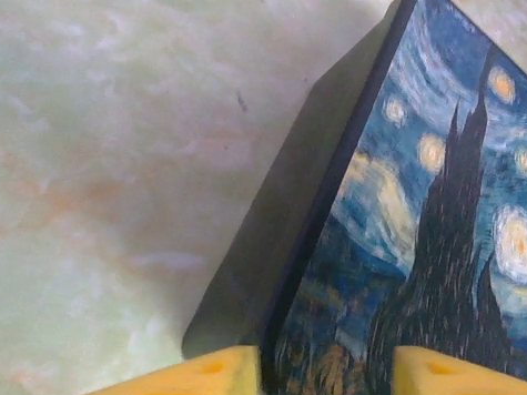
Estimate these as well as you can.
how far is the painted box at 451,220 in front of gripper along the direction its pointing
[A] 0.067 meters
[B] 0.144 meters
[A]
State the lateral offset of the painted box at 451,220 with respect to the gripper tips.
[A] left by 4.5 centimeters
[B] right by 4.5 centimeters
[B]
